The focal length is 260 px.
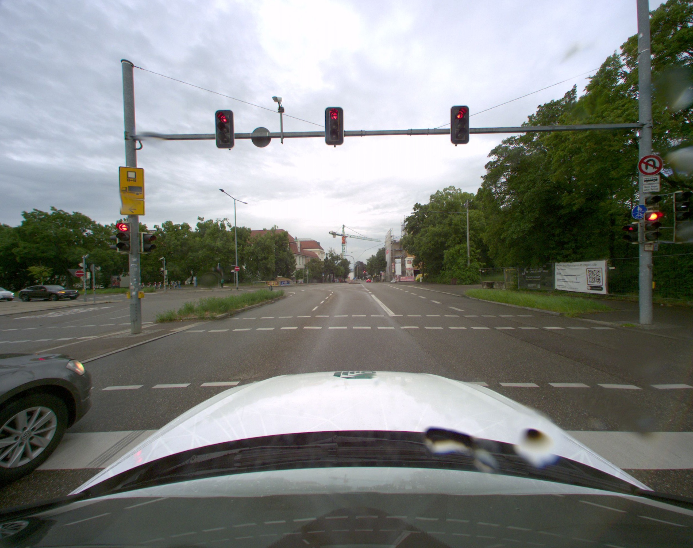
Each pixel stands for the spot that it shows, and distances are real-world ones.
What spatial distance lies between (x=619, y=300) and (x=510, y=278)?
12122mm

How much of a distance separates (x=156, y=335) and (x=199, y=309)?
3.45m

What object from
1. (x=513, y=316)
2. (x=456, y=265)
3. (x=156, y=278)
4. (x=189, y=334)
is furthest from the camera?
(x=156, y=278)

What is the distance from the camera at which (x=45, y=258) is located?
1708 inches

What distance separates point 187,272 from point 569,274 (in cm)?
6779

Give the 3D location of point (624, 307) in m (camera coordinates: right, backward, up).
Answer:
(10.72, -10.16, -1.35)

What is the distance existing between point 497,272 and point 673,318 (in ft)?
119

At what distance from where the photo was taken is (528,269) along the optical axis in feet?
63.3

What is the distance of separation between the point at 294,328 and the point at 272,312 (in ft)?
13.1

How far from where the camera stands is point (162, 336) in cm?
703

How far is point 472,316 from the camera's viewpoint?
948cm

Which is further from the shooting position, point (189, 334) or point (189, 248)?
point (189, 248)

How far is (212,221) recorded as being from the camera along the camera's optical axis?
195 ft

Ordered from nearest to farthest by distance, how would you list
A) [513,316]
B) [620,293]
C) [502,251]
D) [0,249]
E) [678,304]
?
[513,316], [678,304], [620,293], [502,251], [0,249]

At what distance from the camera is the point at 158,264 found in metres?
48.9

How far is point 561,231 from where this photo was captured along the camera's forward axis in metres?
16.8

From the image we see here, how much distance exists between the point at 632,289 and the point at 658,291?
2.45 meters

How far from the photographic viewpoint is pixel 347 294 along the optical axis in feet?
67.1

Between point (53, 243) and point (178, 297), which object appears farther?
point (53, 243)

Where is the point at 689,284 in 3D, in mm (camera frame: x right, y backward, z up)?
(13310, -10211, -476)

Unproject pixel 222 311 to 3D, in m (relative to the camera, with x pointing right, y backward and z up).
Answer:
(-5.27, -10.61, -1.57)

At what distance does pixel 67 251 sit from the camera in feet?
135
